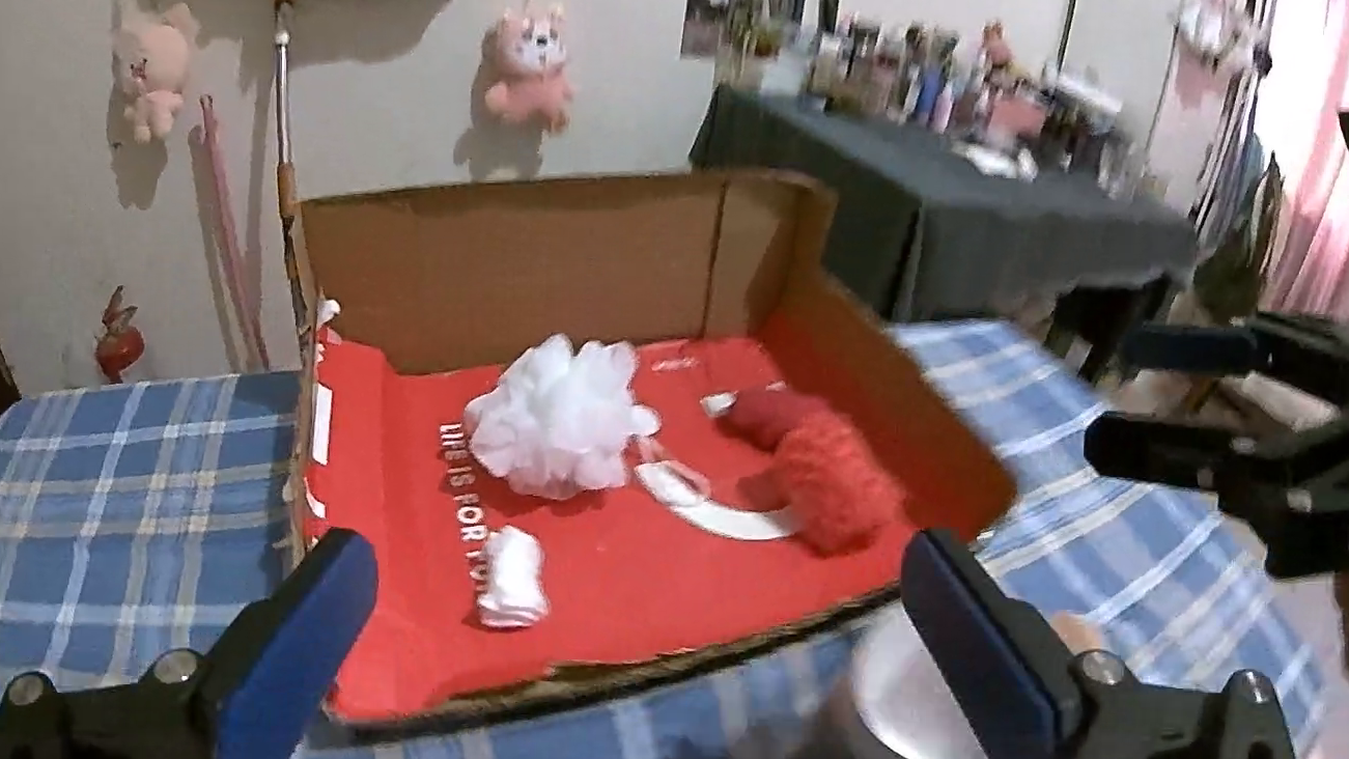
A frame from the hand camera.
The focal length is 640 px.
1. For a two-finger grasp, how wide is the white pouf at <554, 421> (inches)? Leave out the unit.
3.7
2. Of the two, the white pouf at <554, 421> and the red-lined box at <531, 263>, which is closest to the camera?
white pouf
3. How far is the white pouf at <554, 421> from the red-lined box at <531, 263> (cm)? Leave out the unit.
13.3
